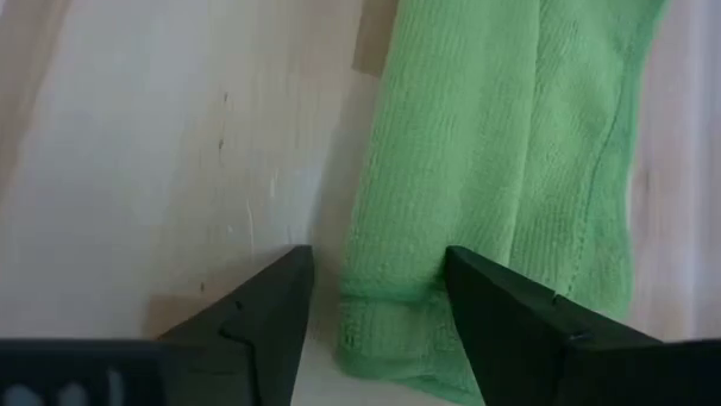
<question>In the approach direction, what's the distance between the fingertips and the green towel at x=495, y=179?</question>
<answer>Something like 1.3 centimetres.</answer>
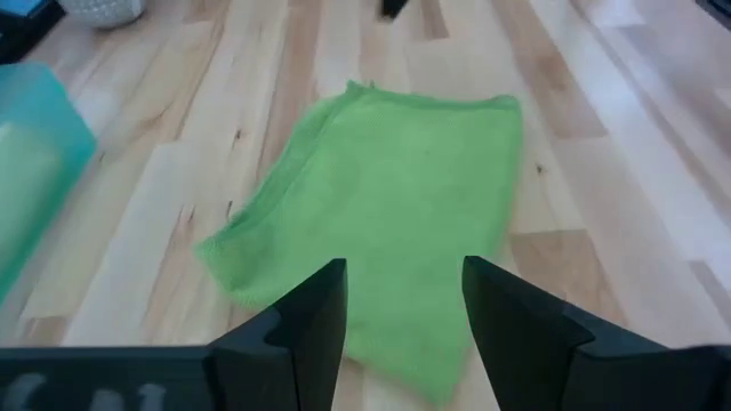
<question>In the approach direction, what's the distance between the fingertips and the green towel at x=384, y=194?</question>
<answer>Something like 13.9 centimetres.</answer>
